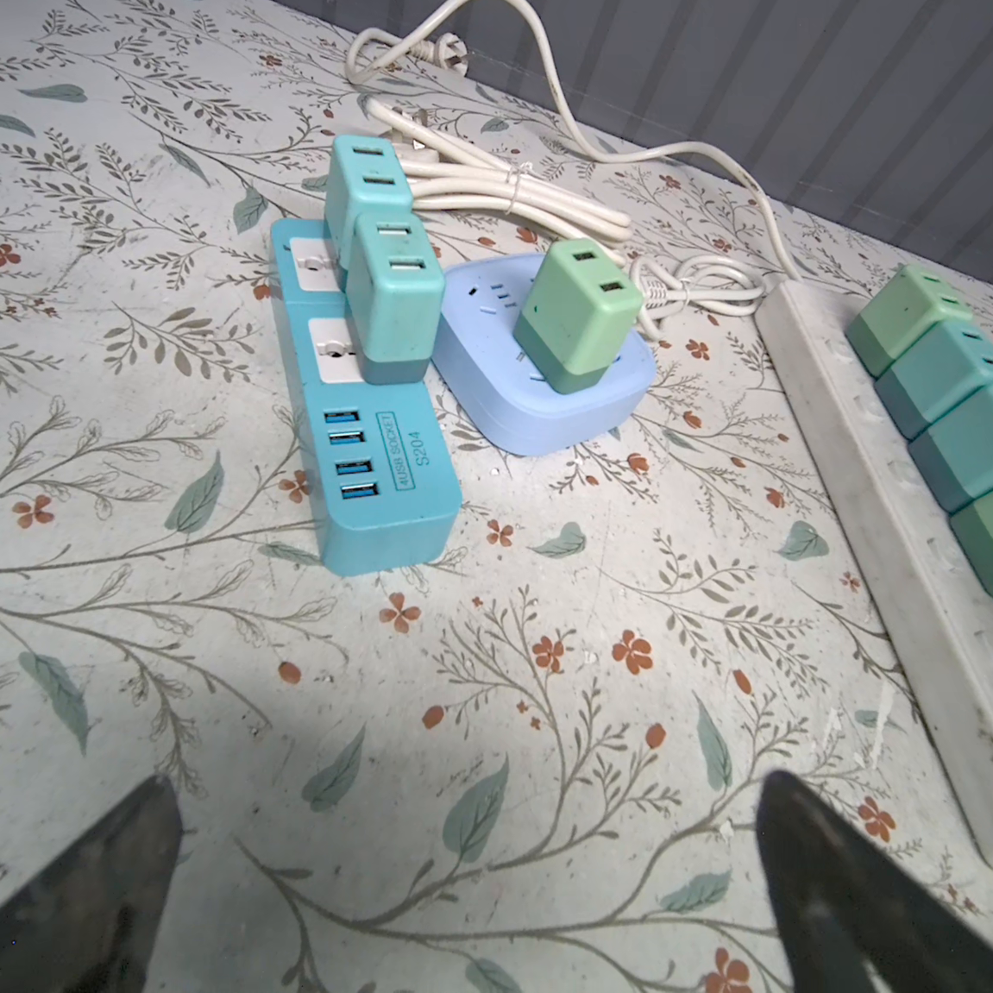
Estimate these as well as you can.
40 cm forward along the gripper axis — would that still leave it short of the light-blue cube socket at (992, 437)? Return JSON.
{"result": false}
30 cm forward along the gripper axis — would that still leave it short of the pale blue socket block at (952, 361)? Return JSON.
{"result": false}
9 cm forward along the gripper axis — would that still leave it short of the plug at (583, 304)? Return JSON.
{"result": true}
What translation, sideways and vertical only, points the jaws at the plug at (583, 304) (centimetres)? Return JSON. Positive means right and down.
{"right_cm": 4.8, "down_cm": -4.2}
